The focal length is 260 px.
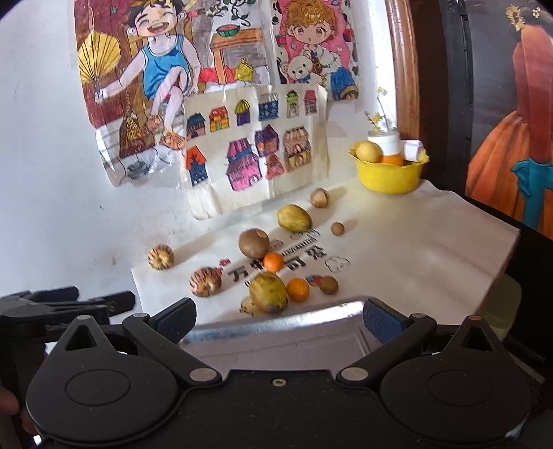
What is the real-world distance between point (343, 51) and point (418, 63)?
8.19 inches

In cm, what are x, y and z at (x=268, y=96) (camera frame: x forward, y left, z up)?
(49.3, 2.4, 30.4)

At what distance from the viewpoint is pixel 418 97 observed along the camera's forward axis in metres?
0.549

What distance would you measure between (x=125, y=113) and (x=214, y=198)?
0.258 m

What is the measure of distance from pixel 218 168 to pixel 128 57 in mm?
302

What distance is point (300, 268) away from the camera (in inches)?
17.42

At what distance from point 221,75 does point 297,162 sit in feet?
0.893

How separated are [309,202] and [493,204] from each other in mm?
645

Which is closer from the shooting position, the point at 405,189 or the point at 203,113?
the point at 203,113

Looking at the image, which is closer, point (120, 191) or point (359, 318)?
point (359, 318)

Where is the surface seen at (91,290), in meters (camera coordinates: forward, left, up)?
(0.462, 0.425, -0.117)

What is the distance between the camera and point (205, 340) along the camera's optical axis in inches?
12.56

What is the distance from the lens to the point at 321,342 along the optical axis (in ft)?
1.000

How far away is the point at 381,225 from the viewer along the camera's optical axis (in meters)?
0.514

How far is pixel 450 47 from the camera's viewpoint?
51.4 centimetres

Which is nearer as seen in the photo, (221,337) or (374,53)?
(221,337)

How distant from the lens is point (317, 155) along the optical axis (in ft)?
2.073

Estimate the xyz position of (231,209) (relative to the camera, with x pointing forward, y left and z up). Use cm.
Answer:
(55.2, 10.4, 6.3)

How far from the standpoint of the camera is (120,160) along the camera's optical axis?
15.71 inches

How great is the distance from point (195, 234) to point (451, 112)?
869mm

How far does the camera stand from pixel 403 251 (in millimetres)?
437

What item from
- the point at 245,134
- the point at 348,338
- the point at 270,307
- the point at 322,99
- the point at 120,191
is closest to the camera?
the point at 348,338

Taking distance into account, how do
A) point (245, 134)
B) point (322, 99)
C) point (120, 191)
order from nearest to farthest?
point (120, 191)
point (245, 134)
point (322, 99)
